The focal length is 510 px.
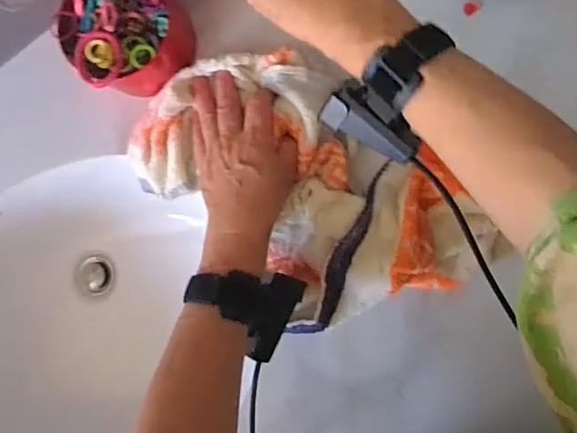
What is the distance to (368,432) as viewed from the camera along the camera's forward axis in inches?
18.48

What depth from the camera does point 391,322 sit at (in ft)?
1.52

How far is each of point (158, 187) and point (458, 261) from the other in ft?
0.93

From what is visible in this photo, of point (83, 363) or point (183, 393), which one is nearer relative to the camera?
point (183, 393)

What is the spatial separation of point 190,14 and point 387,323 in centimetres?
34.2

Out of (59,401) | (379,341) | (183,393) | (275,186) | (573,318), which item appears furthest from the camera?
(59,401)

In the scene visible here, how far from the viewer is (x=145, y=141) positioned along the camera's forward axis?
1.561 ft

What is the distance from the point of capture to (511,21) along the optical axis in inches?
17.21

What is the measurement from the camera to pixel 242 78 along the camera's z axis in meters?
0.45

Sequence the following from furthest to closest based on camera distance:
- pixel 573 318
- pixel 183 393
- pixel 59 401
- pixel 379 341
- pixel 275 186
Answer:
pixel 59 401, pixel 379 341, pixel 275 186, pixel 183 393, pixel 573 318

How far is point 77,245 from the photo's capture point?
665 millimetres

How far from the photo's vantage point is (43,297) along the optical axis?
2.087 feet

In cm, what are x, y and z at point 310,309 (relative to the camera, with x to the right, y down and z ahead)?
(1.9, 8.2, 45.4)

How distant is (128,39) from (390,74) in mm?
243

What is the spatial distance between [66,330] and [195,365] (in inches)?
14.65

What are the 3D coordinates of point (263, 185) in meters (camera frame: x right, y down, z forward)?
(-0.021, -0.026, 0.417)

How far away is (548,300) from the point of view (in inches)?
11.07

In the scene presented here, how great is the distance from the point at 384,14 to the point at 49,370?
0.58 m

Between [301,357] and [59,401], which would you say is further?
[59,401]

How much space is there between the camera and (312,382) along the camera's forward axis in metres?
0.47

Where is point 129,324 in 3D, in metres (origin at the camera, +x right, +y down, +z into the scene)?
(-0.219, 0.149, 0.715)

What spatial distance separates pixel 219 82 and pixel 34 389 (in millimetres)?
441

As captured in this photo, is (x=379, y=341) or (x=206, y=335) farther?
(x=379, y=341)
